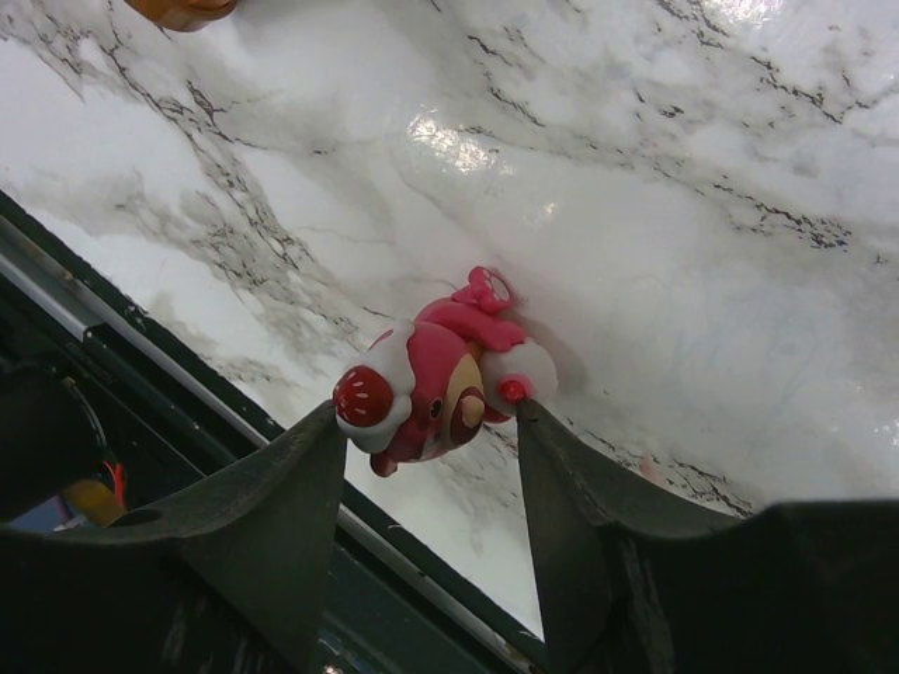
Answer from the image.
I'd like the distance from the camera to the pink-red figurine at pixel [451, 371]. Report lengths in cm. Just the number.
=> 13.2
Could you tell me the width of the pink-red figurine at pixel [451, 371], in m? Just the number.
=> 0.033
